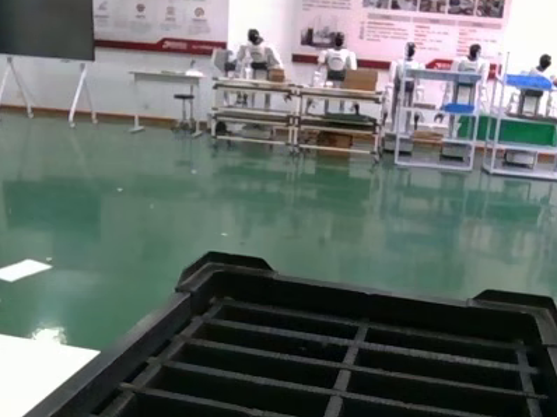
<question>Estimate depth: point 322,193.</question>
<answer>About 5.00 meters</answer>
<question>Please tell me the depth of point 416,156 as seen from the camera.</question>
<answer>About 6.84 meters</answer>
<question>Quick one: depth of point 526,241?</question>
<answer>About 3.88 meters</answer>
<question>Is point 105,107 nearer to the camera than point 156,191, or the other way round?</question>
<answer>Point 156,191</answer>
